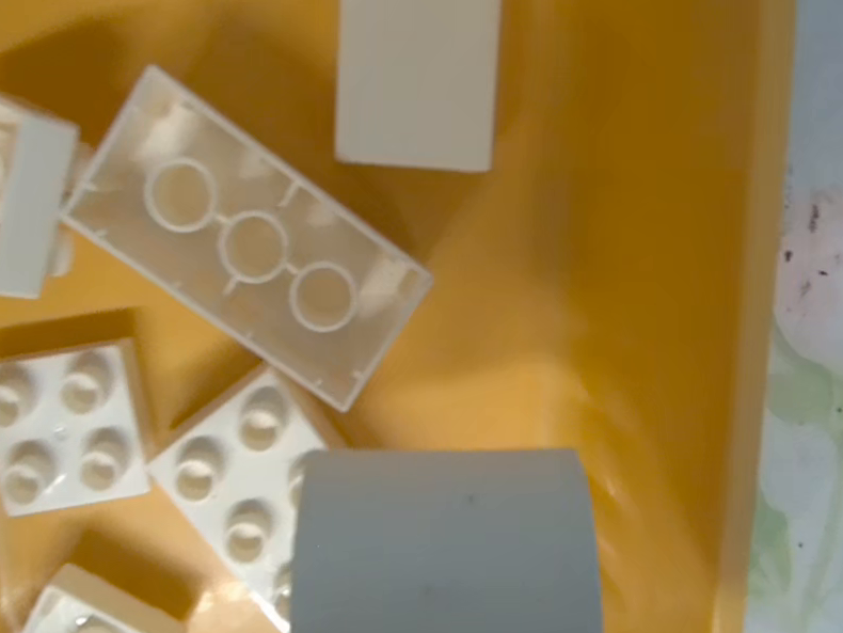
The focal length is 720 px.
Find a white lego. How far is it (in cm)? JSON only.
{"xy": [207, 214], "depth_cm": 13.9}
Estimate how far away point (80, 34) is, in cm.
15.0
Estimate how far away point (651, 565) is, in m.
0.140
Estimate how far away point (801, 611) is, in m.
0.197
